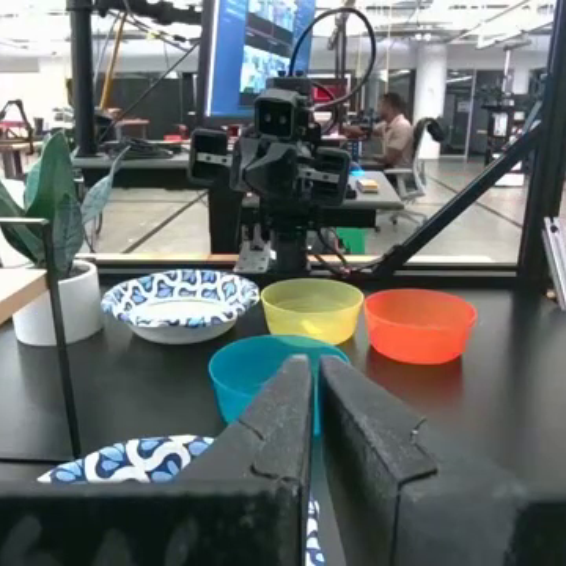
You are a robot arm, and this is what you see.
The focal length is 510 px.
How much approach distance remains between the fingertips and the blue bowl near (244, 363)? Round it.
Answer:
~32 centimetres.
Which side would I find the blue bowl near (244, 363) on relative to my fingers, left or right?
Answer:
Left.
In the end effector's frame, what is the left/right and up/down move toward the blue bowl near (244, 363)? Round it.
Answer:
3 centimetres left, 17 centimetres down.
